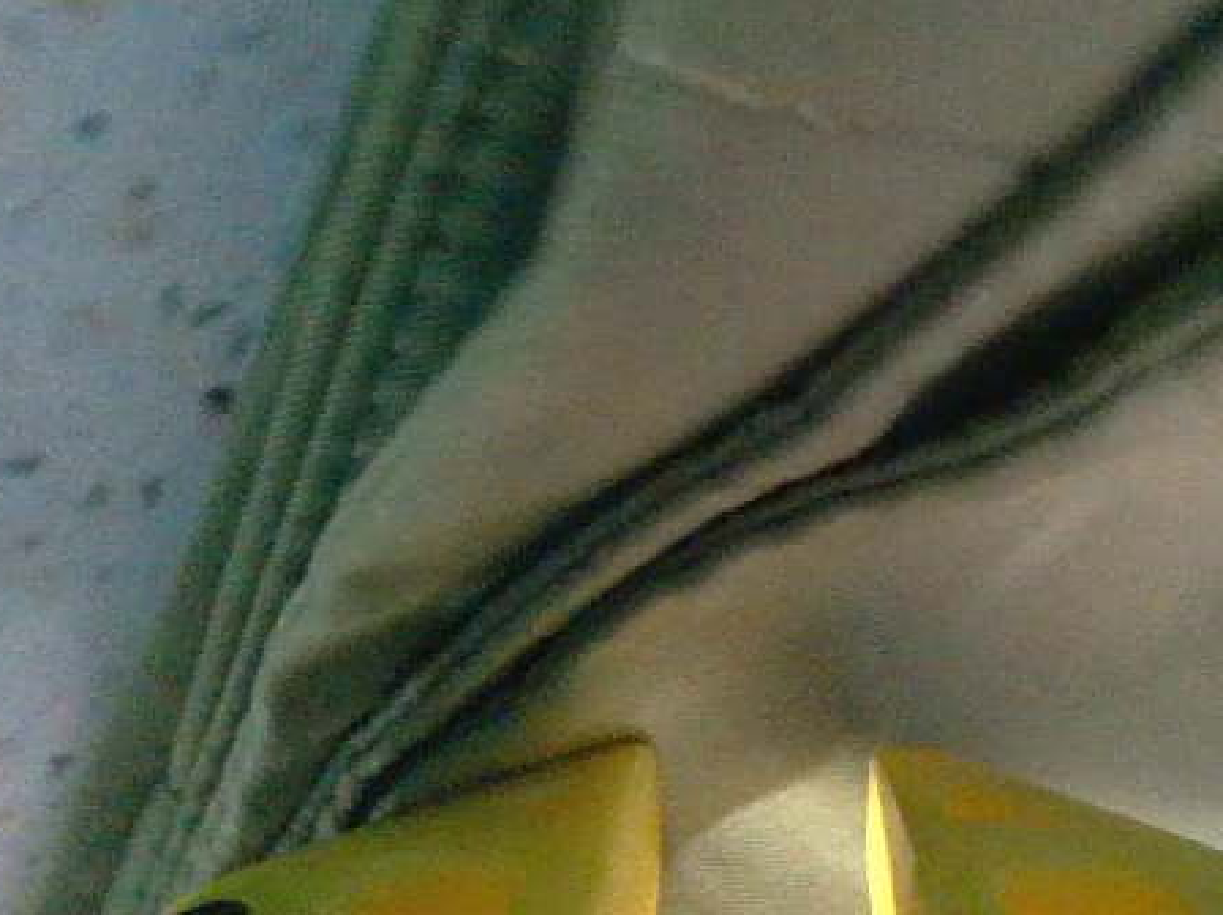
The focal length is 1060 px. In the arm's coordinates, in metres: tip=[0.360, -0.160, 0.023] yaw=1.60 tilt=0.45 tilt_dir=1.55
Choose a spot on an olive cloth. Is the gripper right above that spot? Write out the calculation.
Olive cloth: pixel (1099, 442)
Spot straight below the gripper: (734, 762)
Offset right in the image ≈ 0.033 m
Offset up in the image ≈ 0.028 m
Image right, in the arm's axes = (cos(yaw), sin(yaw)) = (cos(1.60), sin(1.60)) = (-0.029, 1.000)
Image up, in the arm's axes = (-sin(yaw), cos(yaw)) = (-1.000, -0.029)
Move = offset right × image right + offset up × image up = 0.033 × (-0.029, 1.000) + 0.028 × (-1.000, -0.029) = (-0.029, 0.032) m
Target = tip + move = (0.360, -0.160) + (-0.029, 0.032) = (0.331, -0.128) m
Length of the move = √((-0.029)² + 0.032²) = 0.043 m
Lined up (within 0.02 m)? 0.043 ≥ 0.02, so no
